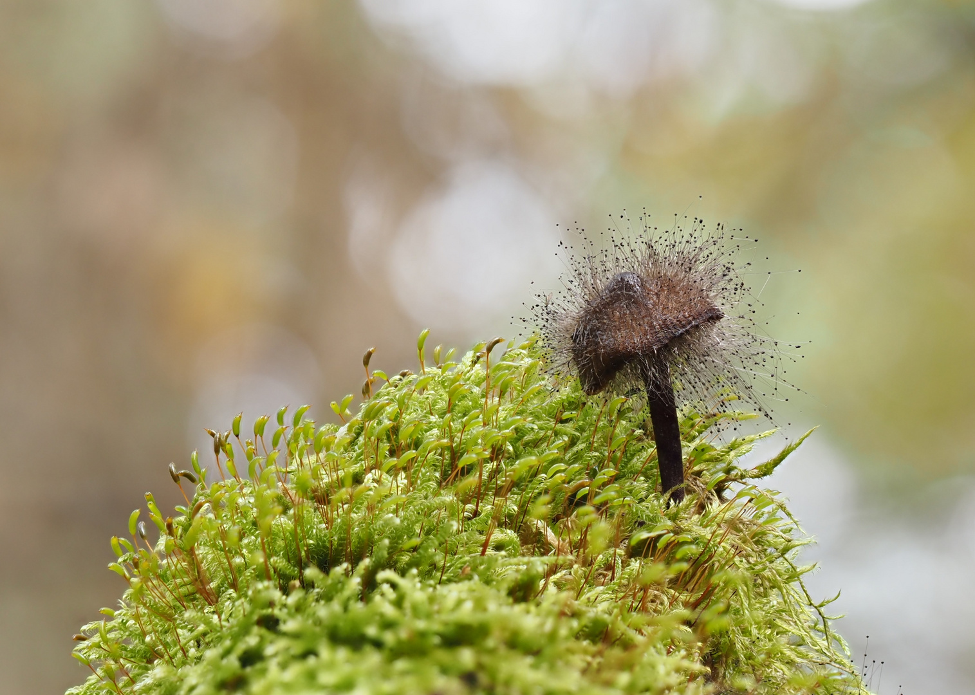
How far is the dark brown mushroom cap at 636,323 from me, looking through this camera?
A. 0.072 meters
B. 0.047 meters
A.

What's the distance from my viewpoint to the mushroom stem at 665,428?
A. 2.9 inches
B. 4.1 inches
A.

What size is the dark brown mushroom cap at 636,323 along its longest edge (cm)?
1.4 centimeters

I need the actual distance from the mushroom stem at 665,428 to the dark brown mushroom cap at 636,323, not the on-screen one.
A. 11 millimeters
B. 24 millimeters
A.

